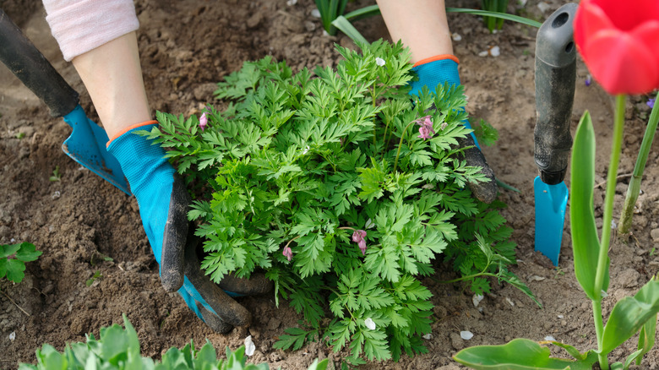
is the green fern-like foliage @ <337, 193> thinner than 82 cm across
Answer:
yes
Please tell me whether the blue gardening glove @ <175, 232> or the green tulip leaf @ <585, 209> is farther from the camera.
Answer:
The more distant is the blue gardening glove.
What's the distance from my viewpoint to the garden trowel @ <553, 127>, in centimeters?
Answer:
72.5 cm, roughly.
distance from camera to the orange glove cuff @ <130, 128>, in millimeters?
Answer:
Somewhere near 817 mm.
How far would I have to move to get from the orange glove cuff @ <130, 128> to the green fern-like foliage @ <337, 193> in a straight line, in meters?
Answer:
Approximately 0.234 m.
